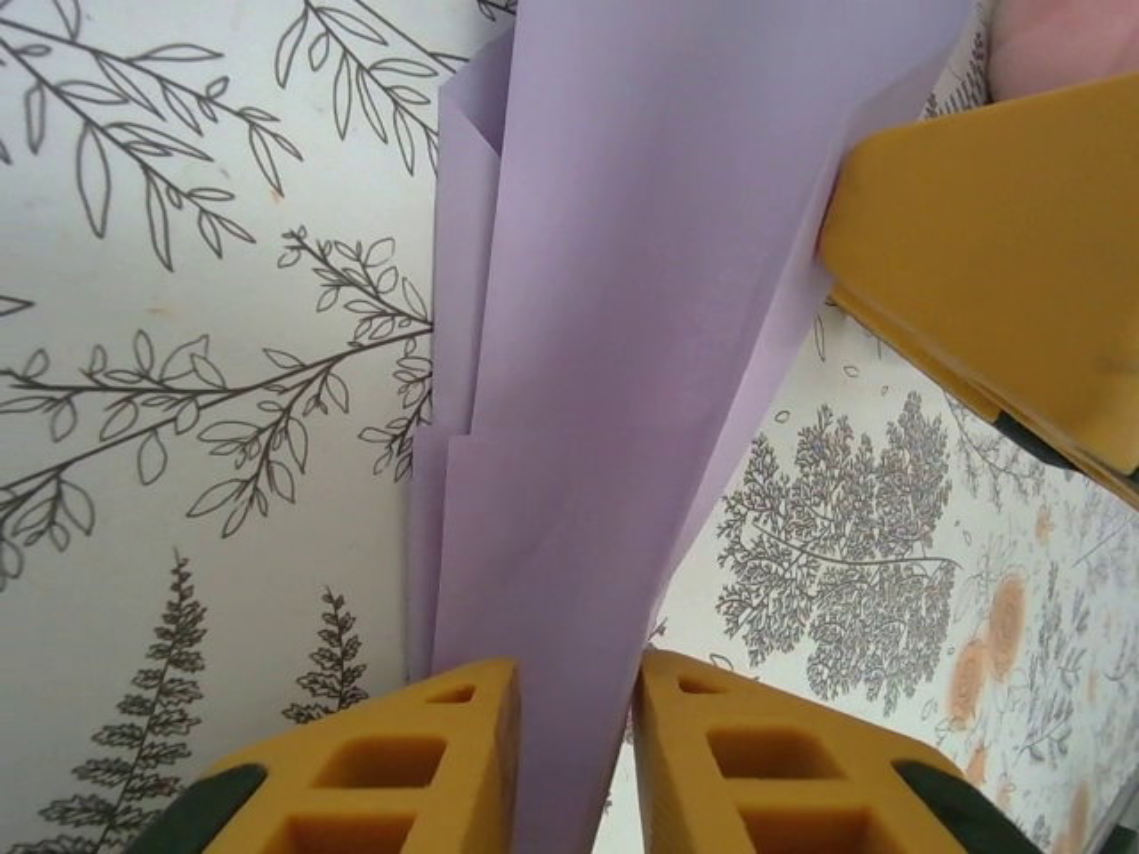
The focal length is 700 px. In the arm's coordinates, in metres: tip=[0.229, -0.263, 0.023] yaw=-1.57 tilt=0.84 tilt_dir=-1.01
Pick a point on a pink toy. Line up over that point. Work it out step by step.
Pink toy: at (1050, 43)
Where the gripper would land: (576, 688)
Offset right in the picture ≈ 0.183 m
Offset up in the picture ≈ 0.139 m
Picture right, in the arm's axes = (cos(yaw), sin(yaw)) = (cos(-1.57), sin(-1.57)) = (0.001, -1.000)
Picture up, in the arm's axes = (-sin(yaw), cos(yaw)) = (1.000, 0.001)
Move = offset right × picture right + offset up × picture up = 0.183 × (0.001, -1.000) + 0.139 × (1.000, 0.001) = (0.139, -0.183) m
Goal = tip + move = (0.229, -0.263) + (0.139, -0.183) = (0.368, -0.446) m
Length of the move = √(0.139² + (-0.183)²) = 0.230 m
Already lined up (within 0.02 m)? 0.230 ≥ 0.02, so no
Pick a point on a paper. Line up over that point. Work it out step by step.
Paper: at (678, 134)
Where the gripper would land: (576, 688)
Offset right in the picture ≈ 0.011 m
Offset up in the picture ≈ 0.072 m
Picture right, in the arm's axes = (cos(yaw), sin(yaw)) = (cos(-1.57), sin(-1.57)) = (0.001, -1.000)
Picture up, in the arm's axes = (-sin(yaw), cos(yaw)) = (1.000, 0.001)
Move = offset right × picture right + offset up × picture up = 0.011 × (0.001, -1.000) + 0.072 × (1.000, 0.001) = (0.072, -0.011) m
Goal = tip + move = (0.229, -0.263) + (0.072, -0.011) = (0.301, -0.274) m
Length of the move = √(0.072² + (-0.011)²) = 0.073 m
Already lined up (within 0.02 m)? 0.073 ≥ 0.02, so no
